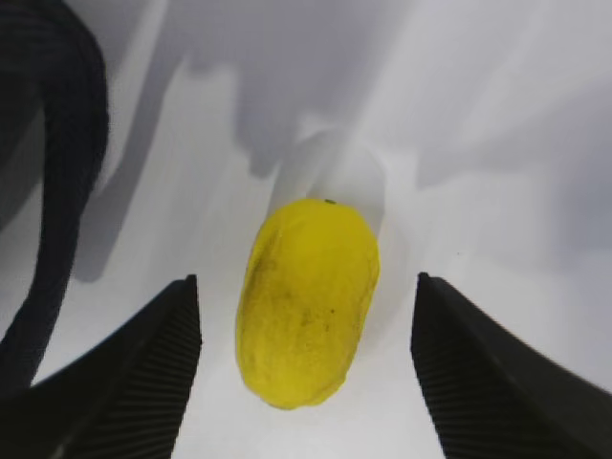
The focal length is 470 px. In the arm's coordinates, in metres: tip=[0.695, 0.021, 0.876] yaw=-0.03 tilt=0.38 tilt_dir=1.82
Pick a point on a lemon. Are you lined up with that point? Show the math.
Lemon: at (308, 302)
Going straight down, the gripper lands at: (309, 293)
Error right in the image ≈ 0.000 m
Error up in the image ≈ -0.002 m
Image right, in the arm's axes = (cos(yaw), sin(yaw)) = (cos(-0.03), sin(-0.03)) = (1.000, -0.030)
Image up, in the arm's axes = (-sin(yaw), cos(yaw)) = (0.030, 1.000)
Move = error right × image right + error up × image up = 0.000 × (1.000, -0.030) + (-0.002) × (0.030, 1.000) = (0.000, -0.002) m
New position = tip + move = (0.695, 0.021) + (0.000, -0.002) = (0.695, 0.019) m
Length of the move = √(0.000² + (-0.002)²) = 0.002 m
Lined up (within 0.02 m)? 0.002 < 0.02, so yes
